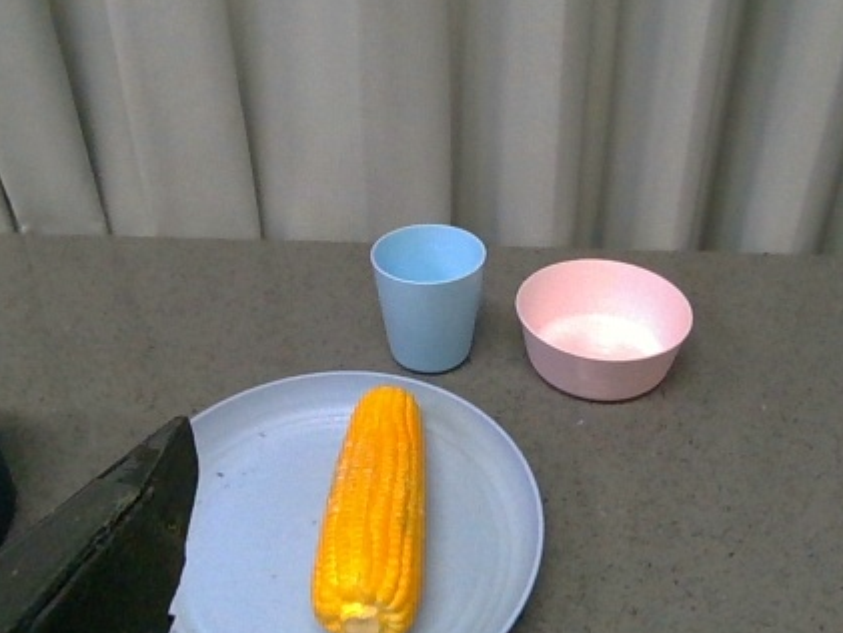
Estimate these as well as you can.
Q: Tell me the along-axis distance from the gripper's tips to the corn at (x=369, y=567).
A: 6.5 in
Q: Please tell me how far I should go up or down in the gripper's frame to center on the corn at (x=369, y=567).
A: 9.1 in down
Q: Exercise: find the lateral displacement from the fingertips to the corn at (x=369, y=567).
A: 1.6 in to the left
